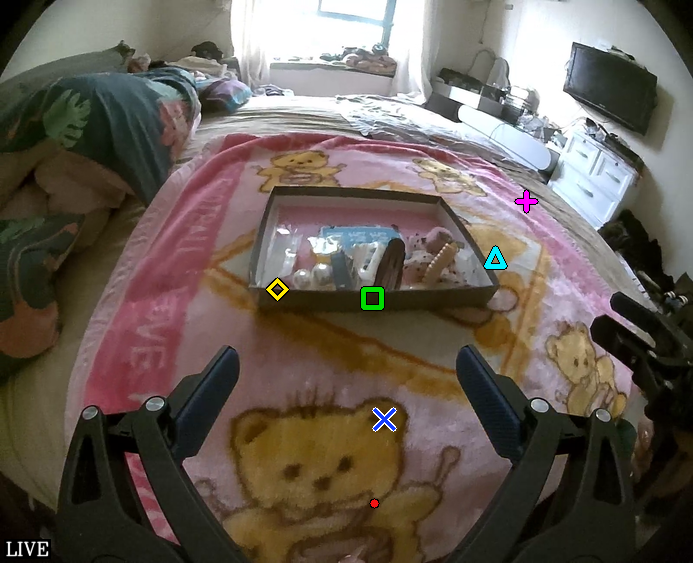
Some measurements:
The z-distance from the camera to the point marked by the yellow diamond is 26.0 centimetres.
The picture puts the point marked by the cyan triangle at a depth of 40.9 centimetres.
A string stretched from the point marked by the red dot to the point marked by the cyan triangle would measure 40.8 centimetres.
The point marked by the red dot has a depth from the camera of 15.1 centimetres.
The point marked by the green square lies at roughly 27.9 centimetres from the camera.
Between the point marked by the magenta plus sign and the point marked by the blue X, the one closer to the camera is the point marked by the blue X.
